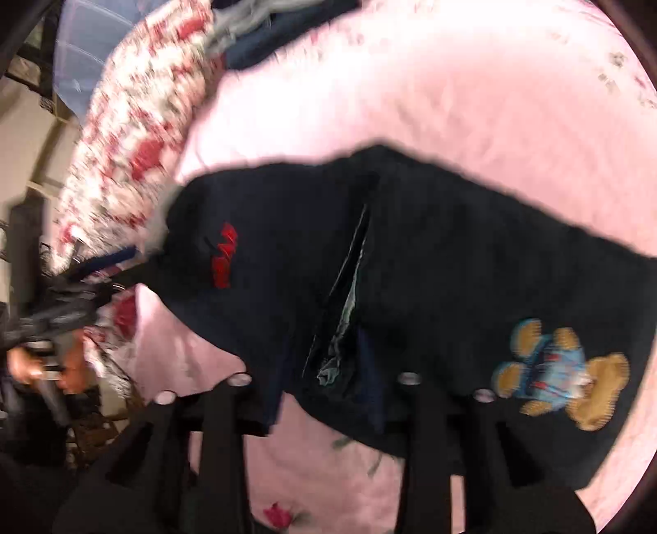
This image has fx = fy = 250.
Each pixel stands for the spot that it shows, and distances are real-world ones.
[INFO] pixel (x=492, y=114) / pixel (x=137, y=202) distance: 46.3 cm
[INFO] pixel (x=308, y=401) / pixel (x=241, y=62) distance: 42.9 cm
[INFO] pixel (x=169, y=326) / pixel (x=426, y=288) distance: 29.5 cm
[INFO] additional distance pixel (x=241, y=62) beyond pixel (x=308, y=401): 12.6 cm
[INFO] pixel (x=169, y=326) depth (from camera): 27.1 cm
